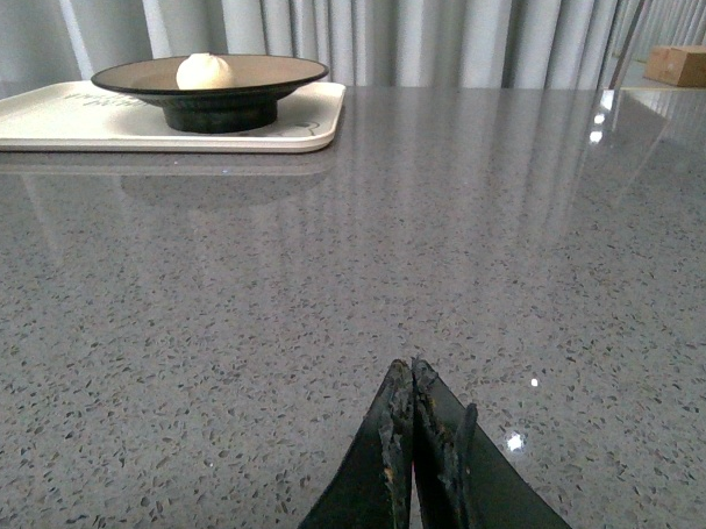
Input: the depth at point <522, 410>?
a: 52.2 inches
b: 5.9 inches
c: 25.3 inches
d: 12.2 inches
Output: b
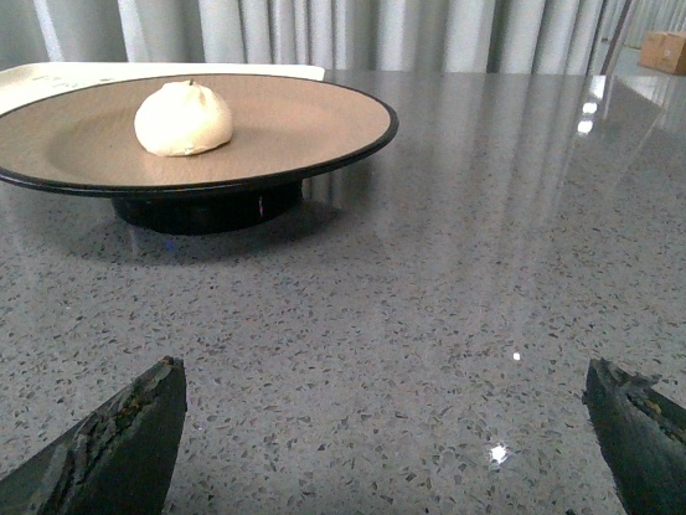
Input: the depth at point <507, 288>?
a: 15.1 inches
b: 8.5 inches
Output: b
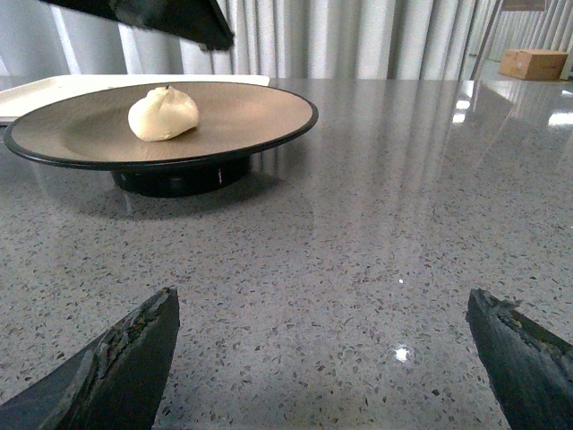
Input: the depth at point <259, 68>?
a: 26.7 inches
b: 15.0 inches
Output: a
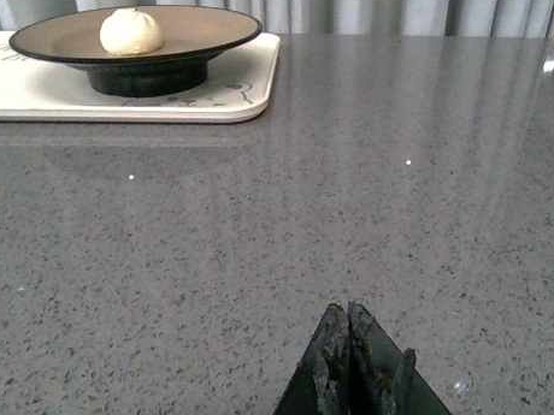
Input: the depth at point <529, 185>?
a: 11.5 inches
b: 7.7 inches
c: 17.2 inches
d: 25.7 inches
Output: a
